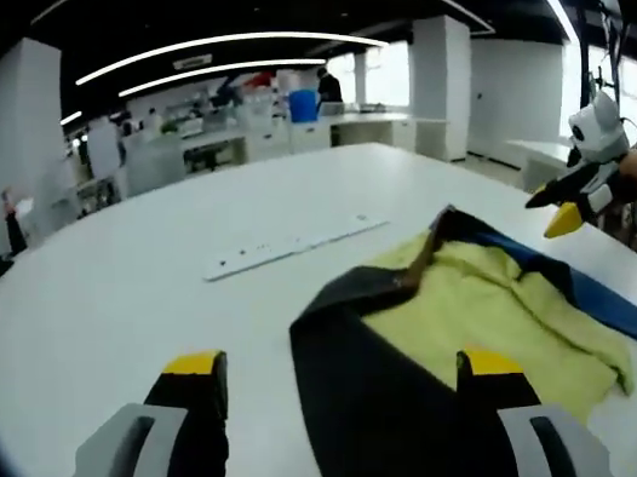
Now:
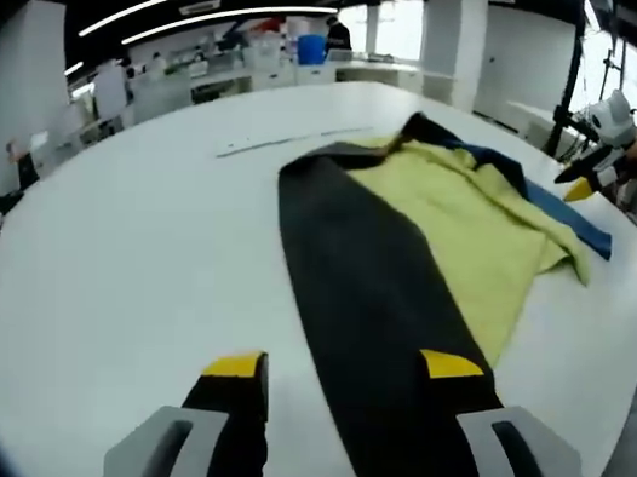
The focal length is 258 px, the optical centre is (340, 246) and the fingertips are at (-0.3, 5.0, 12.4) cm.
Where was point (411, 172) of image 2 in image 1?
[448, 299]
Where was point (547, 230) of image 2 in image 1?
[600, 352]
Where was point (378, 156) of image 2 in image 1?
[409, 287]
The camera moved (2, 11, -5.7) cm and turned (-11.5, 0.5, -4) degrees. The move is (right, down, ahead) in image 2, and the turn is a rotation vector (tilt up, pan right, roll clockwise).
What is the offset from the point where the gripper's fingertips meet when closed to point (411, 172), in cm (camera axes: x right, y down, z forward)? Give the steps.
Match in image 1: (448, 299)
Lens distortion: too large to triangulate
Estimated depth ≈ 31.1 cm
Right of the camera ≈ 9.1 cm
Down from the camera ≈ -9.4 cm
Offset = (right, down, depth) - fingertips = (9.1, -9.4, 31.1) - (-0.3, 5.0, 12.4) = (9.4, -14.4, 18.7) cm
If I closed now, would that point be between the fingertips? no
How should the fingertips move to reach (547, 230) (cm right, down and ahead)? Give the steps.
Match in image 1: (600, 352)
Lens distortion: too large to triangulate
Estimated depth ≈ 22.4 cm
Right of the camera ≈ 23.8 cm
Down from the camera ≈ -1.8 cm
Offset = (right, down, depth) - fingertips = (23.8, -1.8, 22.4) - (-0.3, 5.0, 12.4) = (24.1, -6.8, 10.0) cm
If I closed now, would that point be between the fingertips? no
